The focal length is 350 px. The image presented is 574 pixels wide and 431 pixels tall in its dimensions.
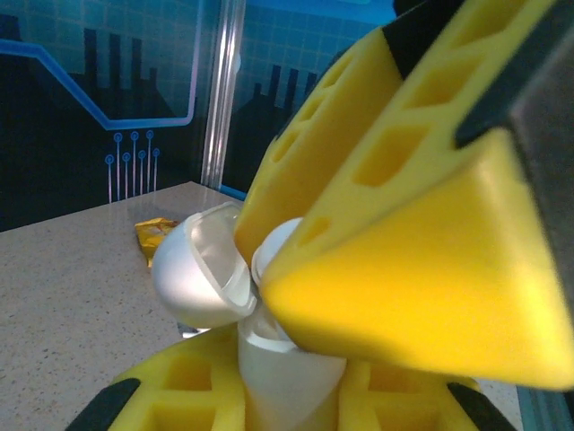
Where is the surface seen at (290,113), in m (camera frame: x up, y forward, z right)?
(0.222, 0.767, 0.007)

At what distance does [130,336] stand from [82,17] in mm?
465

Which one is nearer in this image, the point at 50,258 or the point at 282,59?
the point at 50,258

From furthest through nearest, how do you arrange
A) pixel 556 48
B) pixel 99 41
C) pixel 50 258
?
pixel 99 41 > pixel 50 258 > pixel 556 48

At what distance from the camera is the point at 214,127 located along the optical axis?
32.74 inches

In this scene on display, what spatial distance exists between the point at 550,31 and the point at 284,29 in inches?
30.73

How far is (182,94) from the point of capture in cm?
73.5

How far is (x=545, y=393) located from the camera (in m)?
0.433

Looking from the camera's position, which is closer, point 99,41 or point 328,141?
point 328,141

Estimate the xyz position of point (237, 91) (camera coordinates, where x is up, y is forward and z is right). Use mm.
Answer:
(288, 811, -116)

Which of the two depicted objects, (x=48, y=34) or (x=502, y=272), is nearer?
(x=502, y=272)

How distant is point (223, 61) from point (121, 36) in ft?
0.805

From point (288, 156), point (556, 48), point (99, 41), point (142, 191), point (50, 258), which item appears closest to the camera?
point (556, 48)

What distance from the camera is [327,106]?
3.16 inches

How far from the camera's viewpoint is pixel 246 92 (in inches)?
31.56

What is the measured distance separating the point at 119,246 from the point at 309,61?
1.667ft

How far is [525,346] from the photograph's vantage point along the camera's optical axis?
0.128 ft

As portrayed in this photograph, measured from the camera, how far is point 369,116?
0.273 ft

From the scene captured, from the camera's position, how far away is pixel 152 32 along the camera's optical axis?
2.046 feet

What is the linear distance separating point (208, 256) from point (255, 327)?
0.015 m

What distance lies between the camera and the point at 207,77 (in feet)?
2.571

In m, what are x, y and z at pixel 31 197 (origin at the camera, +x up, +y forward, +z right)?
(0.027, 0.531, -0.392)

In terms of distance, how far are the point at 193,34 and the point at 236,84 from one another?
142mm
